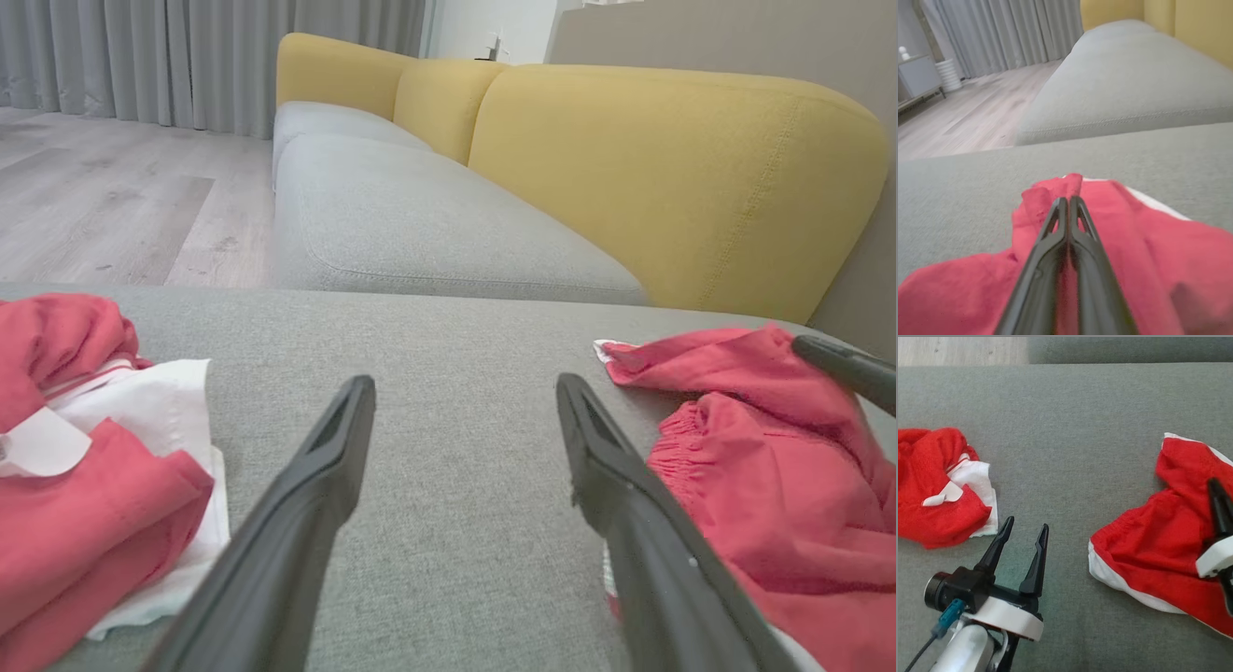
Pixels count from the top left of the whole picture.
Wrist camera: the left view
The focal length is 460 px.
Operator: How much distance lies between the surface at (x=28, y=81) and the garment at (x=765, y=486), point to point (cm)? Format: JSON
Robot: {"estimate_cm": 392.3}
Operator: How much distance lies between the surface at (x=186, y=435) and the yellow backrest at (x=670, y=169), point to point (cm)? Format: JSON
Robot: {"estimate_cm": 82.6}
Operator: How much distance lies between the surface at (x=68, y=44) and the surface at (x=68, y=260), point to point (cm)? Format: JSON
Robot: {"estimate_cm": 248.4}
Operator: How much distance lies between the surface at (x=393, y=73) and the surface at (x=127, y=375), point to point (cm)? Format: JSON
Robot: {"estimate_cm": 268.0}
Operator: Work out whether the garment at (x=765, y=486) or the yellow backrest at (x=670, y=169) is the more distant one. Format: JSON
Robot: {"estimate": "yellow backrest"}
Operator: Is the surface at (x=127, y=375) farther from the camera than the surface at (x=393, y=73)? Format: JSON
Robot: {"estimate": false}
